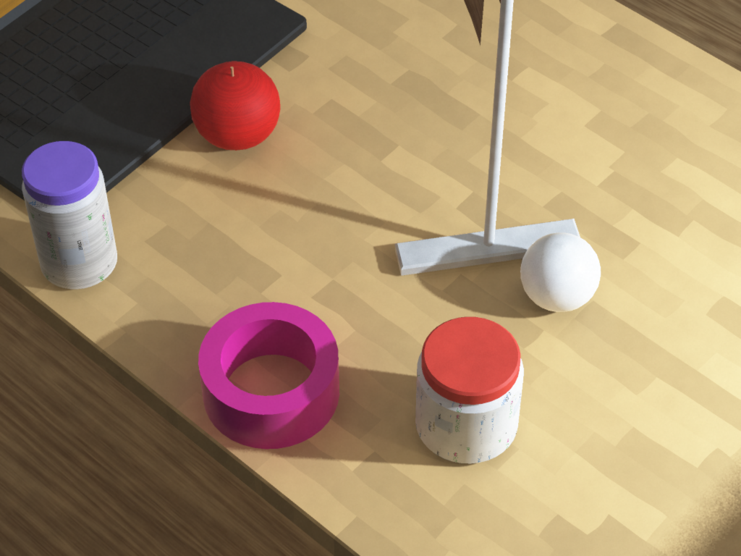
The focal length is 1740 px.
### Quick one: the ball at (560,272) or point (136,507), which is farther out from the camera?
point (136,507)

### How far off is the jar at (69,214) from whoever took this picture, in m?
1.41 meters

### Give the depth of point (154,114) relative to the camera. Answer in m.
1.61 meters

